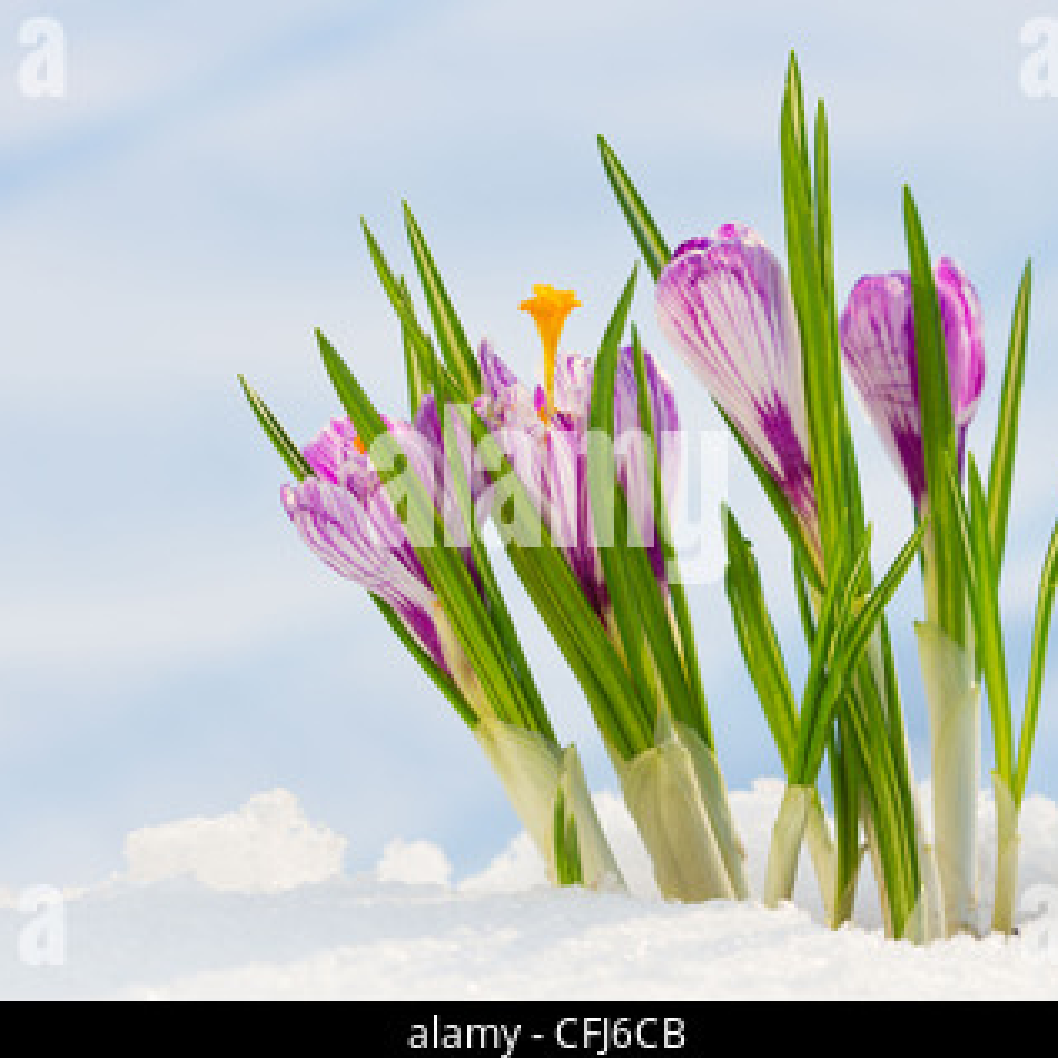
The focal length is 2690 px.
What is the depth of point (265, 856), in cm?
49.6
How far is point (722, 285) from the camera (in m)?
0.402
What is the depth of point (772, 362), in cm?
41.0
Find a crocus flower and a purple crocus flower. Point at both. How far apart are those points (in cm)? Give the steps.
Crocus flower: pixel (565, 438), depth ≈ 40.6 cm
Purple crocus flower: pixel (745, 348), depth ≈ 40.8 cm
Offset across the image ≈ 3.1 cm
Depth offset = 40.8 − 40.6 = 0.2 cm
Straight-line distance = √(offset across the image² + depth offset²) = √(3.1² + 0.2²) = 3.1 cm
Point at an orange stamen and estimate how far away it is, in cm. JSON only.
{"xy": [549, 332], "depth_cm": 41.9}
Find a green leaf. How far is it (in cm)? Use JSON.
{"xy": [816, 325], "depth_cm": 41.2}
